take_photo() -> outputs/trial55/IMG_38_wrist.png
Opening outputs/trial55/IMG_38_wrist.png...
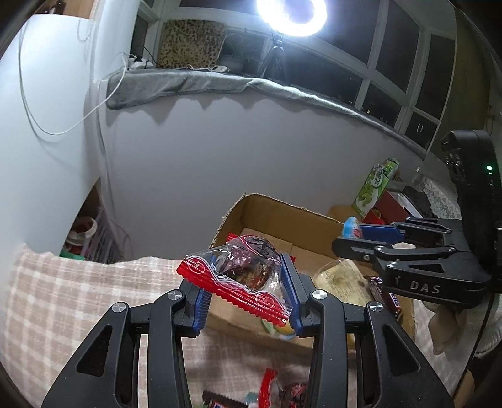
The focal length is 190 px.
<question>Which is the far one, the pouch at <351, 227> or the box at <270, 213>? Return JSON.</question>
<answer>{"estimate": "box"}</answer>
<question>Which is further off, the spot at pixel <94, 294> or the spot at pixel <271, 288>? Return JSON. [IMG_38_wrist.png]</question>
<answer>{"estimate": "spot at pixel <94, 294>"}</answer>
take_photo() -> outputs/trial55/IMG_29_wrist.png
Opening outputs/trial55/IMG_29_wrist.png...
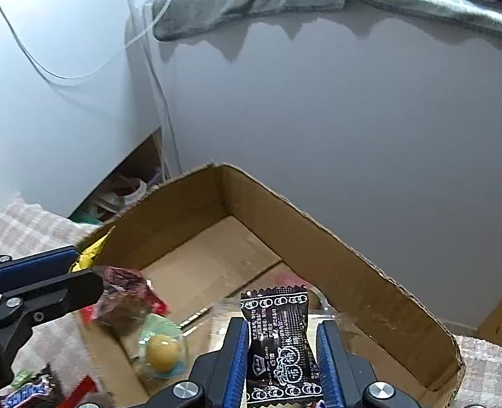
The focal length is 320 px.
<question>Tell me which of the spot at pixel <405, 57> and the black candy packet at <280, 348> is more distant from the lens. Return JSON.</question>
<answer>{"estimate": "spot at pixel <405, 57>"}</answer>
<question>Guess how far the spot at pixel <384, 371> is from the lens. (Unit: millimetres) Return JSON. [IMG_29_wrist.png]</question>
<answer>{"estimate_mm": 188}</answer>
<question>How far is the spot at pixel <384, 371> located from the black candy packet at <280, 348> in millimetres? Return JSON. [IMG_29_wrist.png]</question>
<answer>{"estimate_mm": 125}</answer>
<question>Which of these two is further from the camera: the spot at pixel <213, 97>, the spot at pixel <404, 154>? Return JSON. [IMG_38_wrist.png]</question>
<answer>{"estimate": "spot at pixel <404, 154>"}</answer>
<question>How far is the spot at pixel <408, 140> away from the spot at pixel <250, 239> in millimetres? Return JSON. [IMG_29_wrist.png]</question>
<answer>{"estimate_mm": 408}</answer>
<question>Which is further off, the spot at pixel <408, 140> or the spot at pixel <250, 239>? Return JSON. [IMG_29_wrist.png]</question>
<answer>{"estimate": "spot at pixel <408, 140>"}</answer>
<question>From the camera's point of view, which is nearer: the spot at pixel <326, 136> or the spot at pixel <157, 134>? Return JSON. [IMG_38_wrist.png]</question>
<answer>{"estimate": "spot at pixel <157, 134>"}</answer>
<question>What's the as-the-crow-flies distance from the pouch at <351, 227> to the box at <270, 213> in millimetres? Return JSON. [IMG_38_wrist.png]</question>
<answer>{"estimate_mm": 126}</answer>
